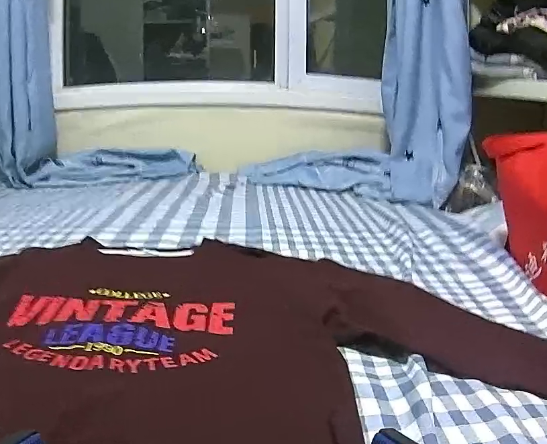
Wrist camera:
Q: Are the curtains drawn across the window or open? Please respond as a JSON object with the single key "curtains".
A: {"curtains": "open"}
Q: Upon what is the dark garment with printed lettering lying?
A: The garment is lying on a bed covered with a checked sheet.
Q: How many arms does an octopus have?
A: Eight arms.
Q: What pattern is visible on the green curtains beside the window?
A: The curtains are blue, not green, with dark stars.
Q: Next: the bed near column 505, row 420 or the spot at pixel column 8, row 192, which is closer to the camera? Reply in plain English.
A: Of the bed near column 505, row 420 and the spot at pixel column 8, row 192, nearest the camera position is the bed near column 505, row 420.
